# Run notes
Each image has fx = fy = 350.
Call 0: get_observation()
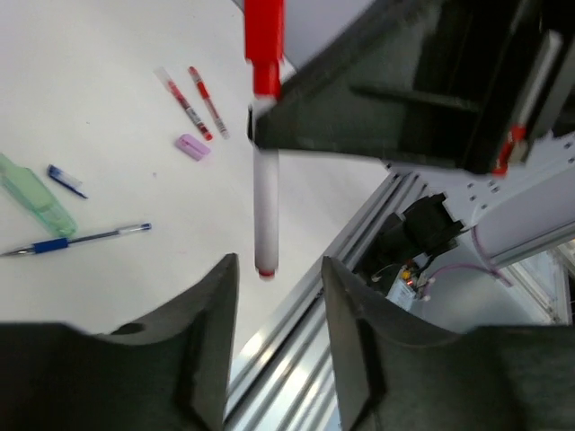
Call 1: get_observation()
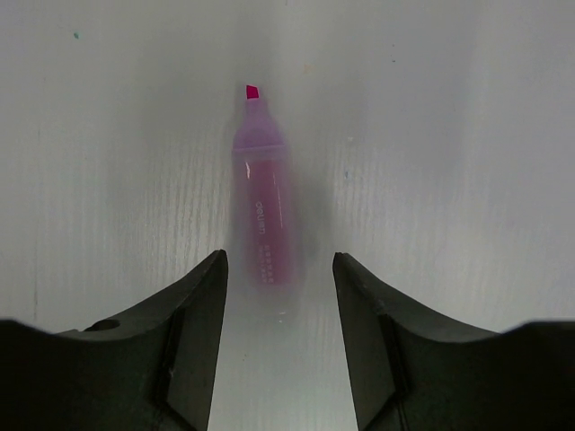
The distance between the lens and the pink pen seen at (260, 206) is 15.3 centimeters.
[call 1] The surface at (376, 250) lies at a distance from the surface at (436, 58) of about 9.0 centimeters.
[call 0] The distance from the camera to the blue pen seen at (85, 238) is 35.5 centimeters.
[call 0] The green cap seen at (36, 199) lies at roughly 34.1 centimeters from the camera.
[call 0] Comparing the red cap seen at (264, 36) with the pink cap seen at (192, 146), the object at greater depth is the pink cap.
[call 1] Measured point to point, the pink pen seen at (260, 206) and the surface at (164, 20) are 8.8 centimeters apart.
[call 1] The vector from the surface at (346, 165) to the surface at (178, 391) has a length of 11.3 centimeters.
